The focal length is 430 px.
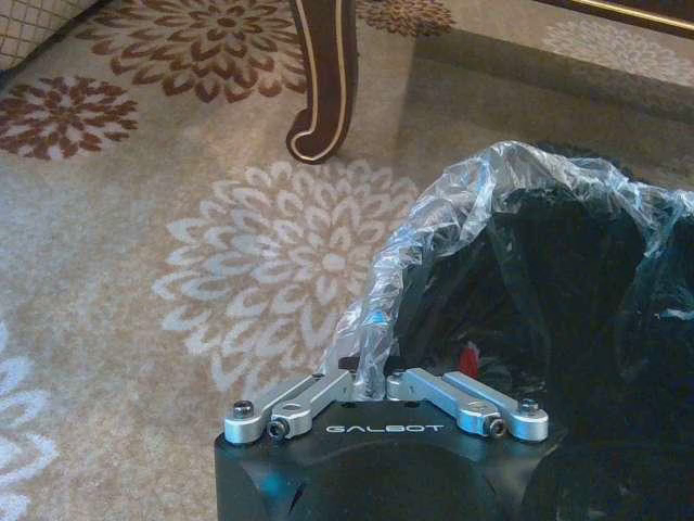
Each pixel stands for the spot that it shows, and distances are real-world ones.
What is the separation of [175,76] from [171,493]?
71.3 cm

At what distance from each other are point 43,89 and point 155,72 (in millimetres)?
185

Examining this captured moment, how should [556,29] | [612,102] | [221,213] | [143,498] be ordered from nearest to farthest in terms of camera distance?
[143,498]
[221,213]
[612,102]
[556,29]

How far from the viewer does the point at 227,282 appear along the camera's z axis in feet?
1.82

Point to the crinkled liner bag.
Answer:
(477,206)

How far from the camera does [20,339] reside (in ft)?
1.54

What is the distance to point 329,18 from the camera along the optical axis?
0.53 meters

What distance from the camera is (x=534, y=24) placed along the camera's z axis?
120.5 centimetres

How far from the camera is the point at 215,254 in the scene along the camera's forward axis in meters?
0.58

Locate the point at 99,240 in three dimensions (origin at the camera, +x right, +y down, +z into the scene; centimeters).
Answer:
(-32.9, -3.3, 56.2)

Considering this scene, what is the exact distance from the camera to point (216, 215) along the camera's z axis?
2.026 feet

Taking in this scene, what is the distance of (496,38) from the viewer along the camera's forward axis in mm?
1113

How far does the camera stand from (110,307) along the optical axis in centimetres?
50.8

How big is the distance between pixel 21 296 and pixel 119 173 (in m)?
0.23

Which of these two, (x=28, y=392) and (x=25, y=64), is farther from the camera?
(x=25, y=64)

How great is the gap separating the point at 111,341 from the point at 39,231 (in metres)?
0.20

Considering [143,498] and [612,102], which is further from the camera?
[612,102]

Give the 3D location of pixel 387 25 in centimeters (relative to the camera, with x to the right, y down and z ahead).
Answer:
(9.9, -59.9, 106.0)
